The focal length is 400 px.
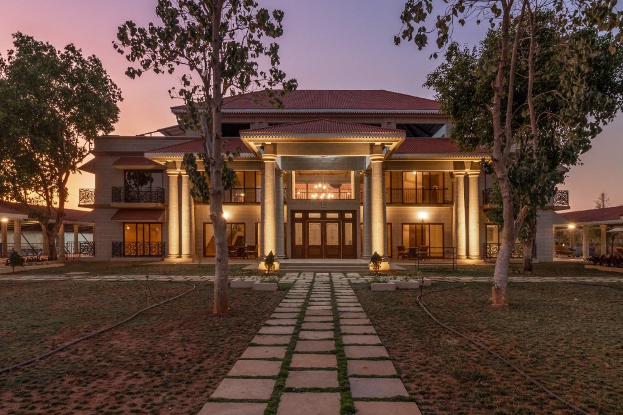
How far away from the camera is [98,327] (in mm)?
7233

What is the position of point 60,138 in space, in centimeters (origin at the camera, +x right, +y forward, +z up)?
(-1372, 2191, 381)

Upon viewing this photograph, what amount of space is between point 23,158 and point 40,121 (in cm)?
232

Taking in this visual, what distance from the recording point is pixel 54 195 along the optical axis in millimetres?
24740

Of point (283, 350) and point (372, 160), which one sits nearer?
point (283, 350)

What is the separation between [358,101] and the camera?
2628 centimetres

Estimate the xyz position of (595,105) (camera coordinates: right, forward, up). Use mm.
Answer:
(5914, 7997, 2134)

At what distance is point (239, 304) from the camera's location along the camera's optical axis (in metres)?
9.43

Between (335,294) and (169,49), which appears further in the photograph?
(335,294)

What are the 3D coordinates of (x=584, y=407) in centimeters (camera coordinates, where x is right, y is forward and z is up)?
(259, 376, -189)

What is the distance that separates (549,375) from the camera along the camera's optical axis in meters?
4.62

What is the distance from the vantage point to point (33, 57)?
20612 millimetres

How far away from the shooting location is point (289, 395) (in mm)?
4074

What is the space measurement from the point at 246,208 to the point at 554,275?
16.7 metres

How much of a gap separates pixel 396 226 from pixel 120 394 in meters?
21.5

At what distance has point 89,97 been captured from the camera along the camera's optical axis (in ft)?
72.4

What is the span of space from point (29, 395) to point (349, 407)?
10.9 feet

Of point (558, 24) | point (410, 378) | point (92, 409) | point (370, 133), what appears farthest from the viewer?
point (370, 133)

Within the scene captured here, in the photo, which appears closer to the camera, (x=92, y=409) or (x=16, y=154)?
(x=92, y=409)

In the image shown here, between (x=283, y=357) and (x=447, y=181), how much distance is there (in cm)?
2126

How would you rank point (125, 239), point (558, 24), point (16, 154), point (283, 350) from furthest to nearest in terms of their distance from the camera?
point (125, 239), point (16, 154), point (558, 24), point (283, 350)

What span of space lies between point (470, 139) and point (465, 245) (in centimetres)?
695

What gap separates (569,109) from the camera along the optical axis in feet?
26.5
